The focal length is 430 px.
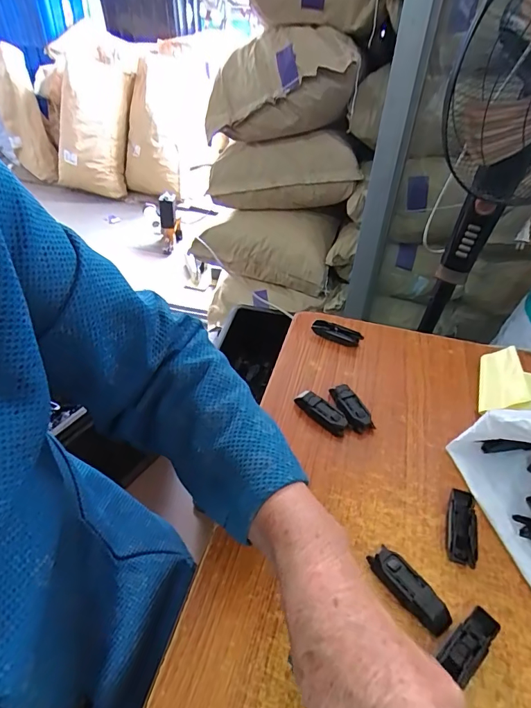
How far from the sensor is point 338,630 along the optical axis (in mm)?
205

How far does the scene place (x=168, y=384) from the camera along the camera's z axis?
1.044ft

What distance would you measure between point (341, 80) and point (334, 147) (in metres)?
0.184

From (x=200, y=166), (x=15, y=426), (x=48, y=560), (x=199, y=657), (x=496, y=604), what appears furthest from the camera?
(x=200, y=166)

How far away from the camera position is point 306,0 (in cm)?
98.6

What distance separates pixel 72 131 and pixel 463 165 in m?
2.168

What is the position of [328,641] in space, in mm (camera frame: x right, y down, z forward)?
(30, 136, 203)

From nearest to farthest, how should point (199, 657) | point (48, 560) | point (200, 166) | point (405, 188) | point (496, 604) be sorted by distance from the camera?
point (48, 560), point (199, 657), point (496, 604), point (405, 188), point (200, 166)

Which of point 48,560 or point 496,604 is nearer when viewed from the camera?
point 48,560

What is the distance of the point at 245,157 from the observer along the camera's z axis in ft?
3.883

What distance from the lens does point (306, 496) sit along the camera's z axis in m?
0.265

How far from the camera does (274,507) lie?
25.2cm

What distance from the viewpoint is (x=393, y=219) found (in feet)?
3.988

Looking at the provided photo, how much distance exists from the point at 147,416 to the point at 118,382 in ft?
0.114

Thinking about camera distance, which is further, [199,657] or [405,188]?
[405,188]

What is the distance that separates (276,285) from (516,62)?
2.959 ft

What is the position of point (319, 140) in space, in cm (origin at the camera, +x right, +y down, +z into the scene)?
(14.1, -55.4, 111.6)

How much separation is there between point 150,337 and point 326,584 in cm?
19.8

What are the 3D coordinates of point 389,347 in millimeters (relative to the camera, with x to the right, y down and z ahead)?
(160, -8, 555)

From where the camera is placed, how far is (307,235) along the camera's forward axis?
1.296 metres

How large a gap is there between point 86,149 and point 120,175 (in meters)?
0.201

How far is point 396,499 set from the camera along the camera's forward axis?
1.280 feet

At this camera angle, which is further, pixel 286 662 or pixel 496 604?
pixel 496 604
